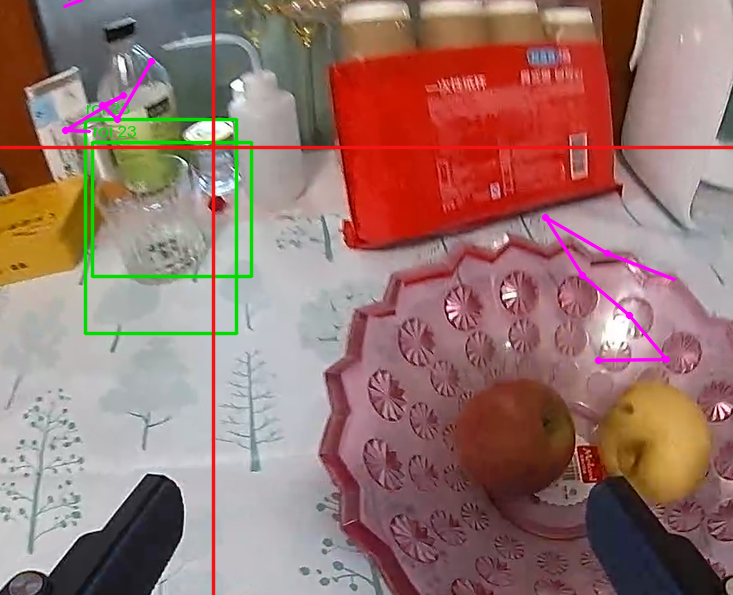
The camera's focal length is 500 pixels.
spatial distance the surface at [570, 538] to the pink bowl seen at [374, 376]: 15 centimeters
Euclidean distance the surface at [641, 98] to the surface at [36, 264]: 65 centimeters
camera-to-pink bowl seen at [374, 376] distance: 27 centimeters
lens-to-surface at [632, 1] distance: 45 centimeters
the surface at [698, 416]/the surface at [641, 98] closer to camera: the surface at [698, 416]
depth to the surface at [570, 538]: 25 centimeters
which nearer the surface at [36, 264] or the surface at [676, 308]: the surface at [676, 308]
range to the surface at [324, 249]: 43 centimeters
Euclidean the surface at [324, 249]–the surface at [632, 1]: 46 centimeters
